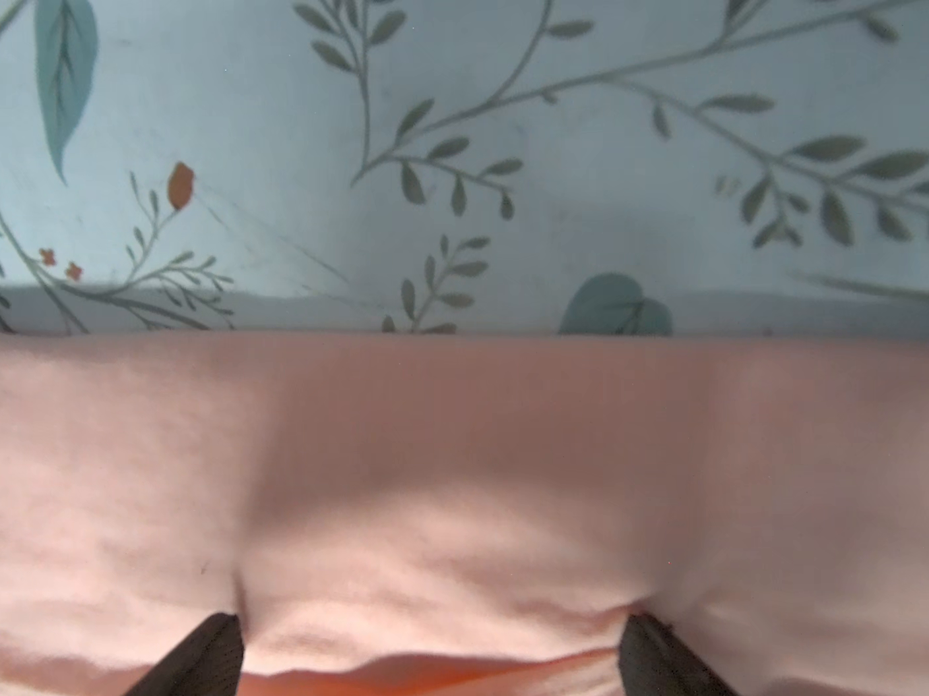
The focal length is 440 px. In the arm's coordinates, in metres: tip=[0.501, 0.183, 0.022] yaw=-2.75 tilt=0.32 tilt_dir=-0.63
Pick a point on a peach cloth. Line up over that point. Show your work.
Peach cloth: pixel (435, 503)
Where the gripper would land: (433, 619)
Offset right in the image ≈ 0.000 m
Offset up in the image ≈ 0.027 m
Image right, in the arm's axes = (cos(yaw), sin(yaw)) = (cos(-2.75), sin(-2.75)) = (-0.924, -0.382)
Image up, in the arm's axes = (-sin(yaw), cos(yaw)) = (0.382, -0.924)
Move = offset right * image right + offset up * image up = 0.000 * (-0.924, -0.382) + 0.027 * (0.382, -0.924) = (0.010, -0.025) m
New position = tip + move = (0.501, 0.183) + (0.010, -0.025) = (0.511, 0.158) m
Distance to move = sqrt(0.010^2 + (-0.025)^2) = 0.027 m
Already lined up (within 0.02 m)? 0.027 >= 0.02, so no
